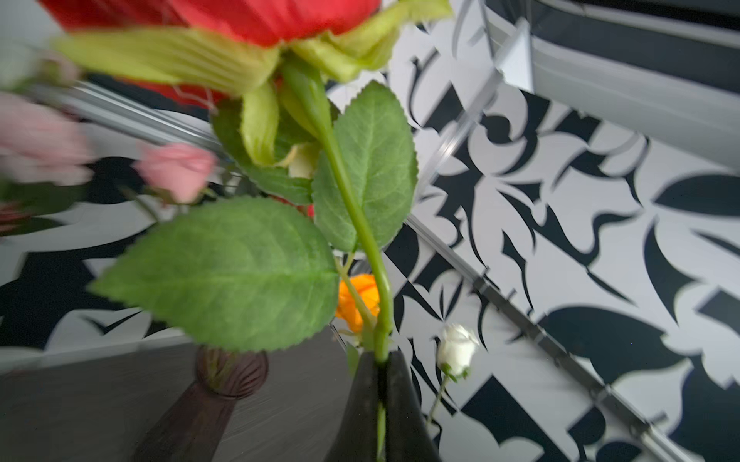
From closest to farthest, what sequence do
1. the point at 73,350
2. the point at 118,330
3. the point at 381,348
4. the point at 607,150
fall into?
the point at 381,348 → the point at 73,350 → the point at 118,330 → the point at 607,150

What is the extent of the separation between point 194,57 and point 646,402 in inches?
32.63

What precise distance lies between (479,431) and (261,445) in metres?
0.530

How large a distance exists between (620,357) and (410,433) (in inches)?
29.16

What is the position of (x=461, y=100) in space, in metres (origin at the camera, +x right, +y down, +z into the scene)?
(0.250, -0.341, 0.769)

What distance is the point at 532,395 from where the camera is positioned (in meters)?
0.626

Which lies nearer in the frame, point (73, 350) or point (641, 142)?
point (73, 350)

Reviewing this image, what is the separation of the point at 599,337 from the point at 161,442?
2.702 feet

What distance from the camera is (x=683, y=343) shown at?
503mm

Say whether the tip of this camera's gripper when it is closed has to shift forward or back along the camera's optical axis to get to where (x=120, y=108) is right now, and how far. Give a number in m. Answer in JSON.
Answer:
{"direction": "forward", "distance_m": 0.212}

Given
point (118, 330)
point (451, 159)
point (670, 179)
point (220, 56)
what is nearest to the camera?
point (220, 56)

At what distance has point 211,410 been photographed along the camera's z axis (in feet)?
1.149

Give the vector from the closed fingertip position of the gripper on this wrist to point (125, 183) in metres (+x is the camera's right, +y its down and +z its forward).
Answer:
(-0.364, -0.104, 0.277)

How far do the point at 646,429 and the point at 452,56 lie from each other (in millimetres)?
840

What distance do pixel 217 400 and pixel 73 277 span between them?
294mm

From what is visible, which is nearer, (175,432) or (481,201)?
(175,432)

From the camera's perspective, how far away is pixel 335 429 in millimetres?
620

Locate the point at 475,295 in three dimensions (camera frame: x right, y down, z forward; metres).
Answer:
(0.280, 0.196, 0.742)

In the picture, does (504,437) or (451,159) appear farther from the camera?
(451,159)

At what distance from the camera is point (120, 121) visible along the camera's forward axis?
31.4cm

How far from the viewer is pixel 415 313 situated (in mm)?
832

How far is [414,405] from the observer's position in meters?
0.068

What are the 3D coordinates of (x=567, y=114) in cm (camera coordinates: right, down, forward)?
(50.9, -27.2, 69.1)

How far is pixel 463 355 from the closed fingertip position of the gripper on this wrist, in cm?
26.3

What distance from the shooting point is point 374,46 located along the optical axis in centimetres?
6.7

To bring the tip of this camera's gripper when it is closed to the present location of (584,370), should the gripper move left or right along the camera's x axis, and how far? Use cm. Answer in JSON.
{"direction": "right", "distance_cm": 45.1}

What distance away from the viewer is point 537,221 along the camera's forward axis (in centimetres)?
68.3
